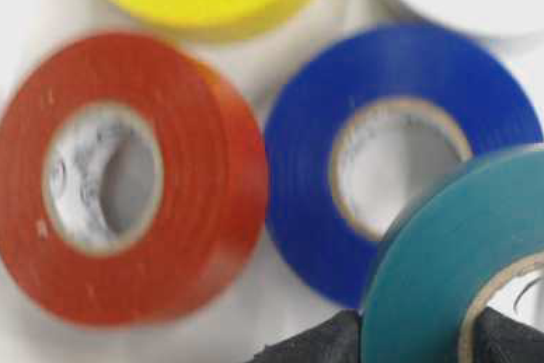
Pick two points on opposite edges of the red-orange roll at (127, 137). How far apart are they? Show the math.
Physical size: about 7.3 cm
Opposite edges: (127, 34), (127, 323)
Size in pixels = 323 - 34 = 289 px
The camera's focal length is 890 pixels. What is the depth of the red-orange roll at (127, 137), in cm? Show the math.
Depth = focal length * physical size / size in pixels = 890 * 7.3 / 289 = 22.5 cm
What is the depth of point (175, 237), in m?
0.220
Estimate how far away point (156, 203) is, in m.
0.222
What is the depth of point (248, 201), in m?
0.225
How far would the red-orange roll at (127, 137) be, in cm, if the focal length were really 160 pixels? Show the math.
Depth = focal length * physical size / size in pixels = 160 * 7.3 / 289 = 4.0 cm
